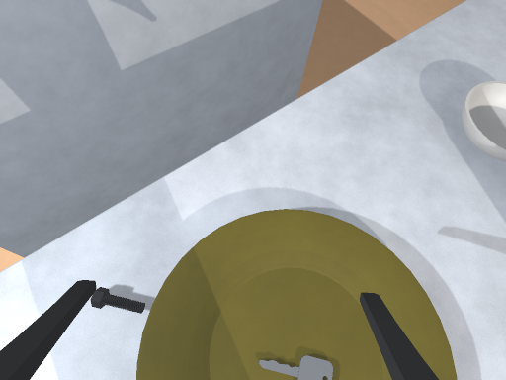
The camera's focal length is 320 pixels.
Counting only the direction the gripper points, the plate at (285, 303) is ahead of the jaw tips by 9.6 cm.
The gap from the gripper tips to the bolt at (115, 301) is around 14.5 cm.
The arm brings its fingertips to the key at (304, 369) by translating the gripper 4.5 cm right, 11.3 cm down and 6.2 cm forward.
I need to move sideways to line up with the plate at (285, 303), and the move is 3.3 cm right.
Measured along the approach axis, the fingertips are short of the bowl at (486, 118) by 24.9 cm.
